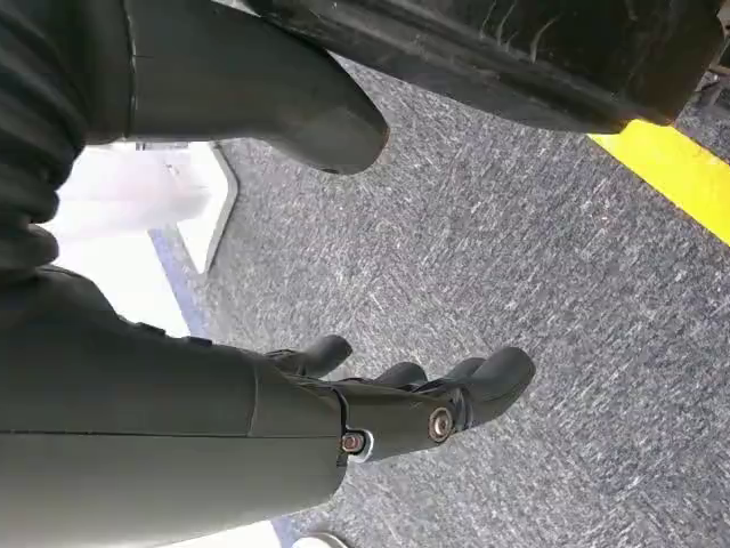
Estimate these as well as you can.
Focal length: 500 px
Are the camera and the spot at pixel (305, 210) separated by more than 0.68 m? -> Yes
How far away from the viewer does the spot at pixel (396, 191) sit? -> 1.15 m
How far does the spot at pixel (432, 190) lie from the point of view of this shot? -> 1.06 m
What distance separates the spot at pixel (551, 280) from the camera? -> 0.82 m
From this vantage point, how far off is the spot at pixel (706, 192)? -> 0.64 m
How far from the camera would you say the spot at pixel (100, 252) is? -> 2.05 m
